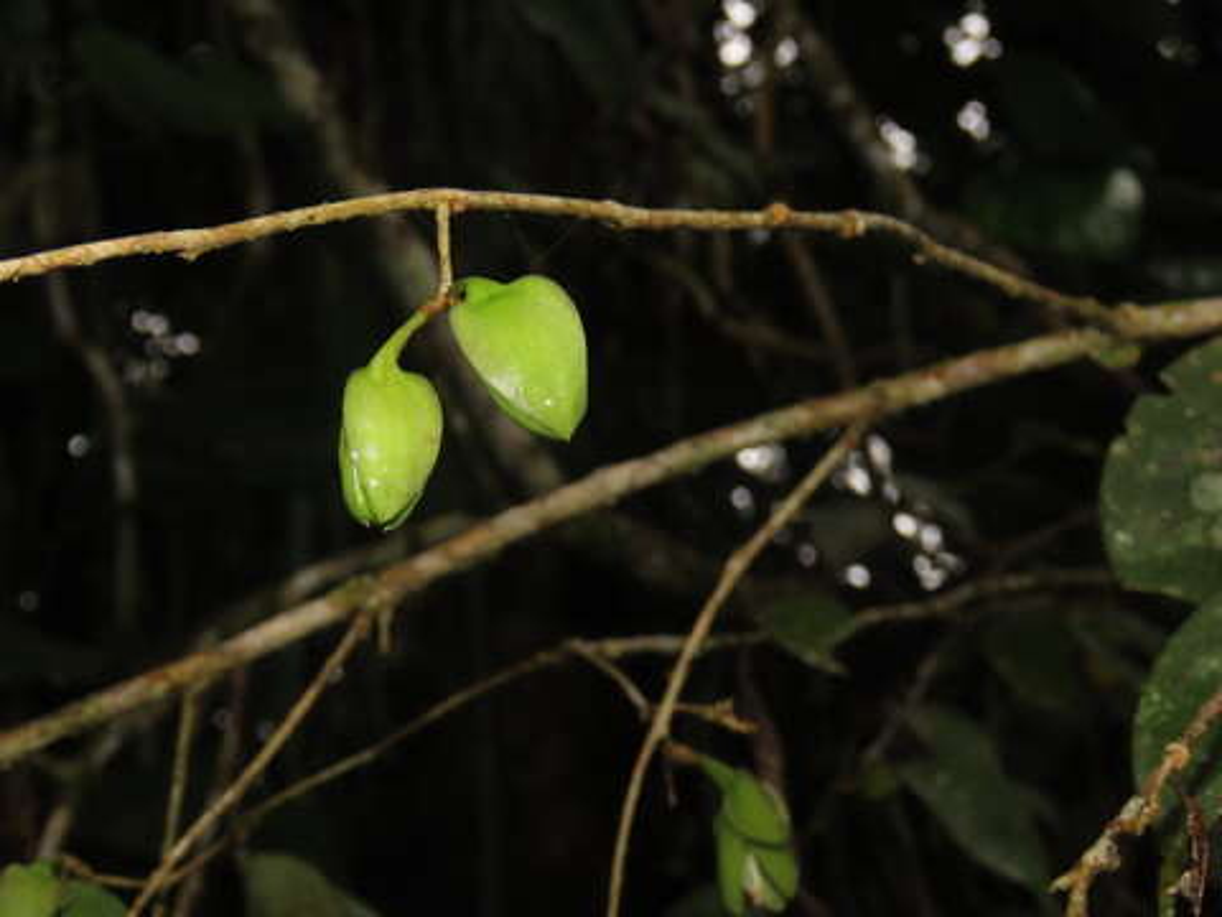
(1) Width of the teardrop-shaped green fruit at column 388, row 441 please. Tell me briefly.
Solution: Edge to edge, the teardrop-shaped green fruit at column 388, row 441 spans 11 millimeters.
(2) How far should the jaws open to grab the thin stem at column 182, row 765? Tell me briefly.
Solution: To grasp the thin stem at column 182, row 765, the gripper must open about 2 millimeters.
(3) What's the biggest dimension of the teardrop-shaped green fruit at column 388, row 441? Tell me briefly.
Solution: Taking its longest dimension, the teardrop-shaped green fruit at column 388, row 441 measures about 17 millimeters.
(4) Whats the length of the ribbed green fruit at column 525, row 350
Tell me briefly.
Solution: The maximum extent of the ribbed green fruit at column 525, row 350 is roughly 19 millimeters.
